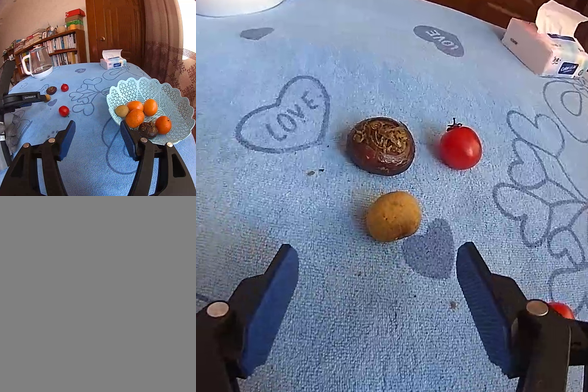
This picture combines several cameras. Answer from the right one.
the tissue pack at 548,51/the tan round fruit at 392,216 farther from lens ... the tissue pack
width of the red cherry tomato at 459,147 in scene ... 3.1 centimetres
